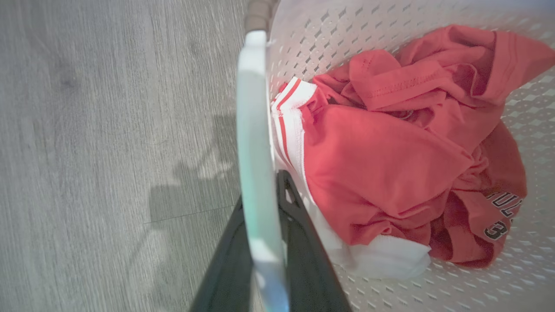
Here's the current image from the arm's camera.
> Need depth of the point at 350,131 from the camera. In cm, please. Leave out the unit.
16.8
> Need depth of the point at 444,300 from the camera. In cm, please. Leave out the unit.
15.3
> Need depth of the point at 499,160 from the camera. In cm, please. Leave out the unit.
20.1
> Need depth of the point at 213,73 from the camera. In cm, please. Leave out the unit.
24.0
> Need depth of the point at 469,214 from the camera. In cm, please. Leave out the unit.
17.6
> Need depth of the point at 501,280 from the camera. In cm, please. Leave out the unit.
15.5
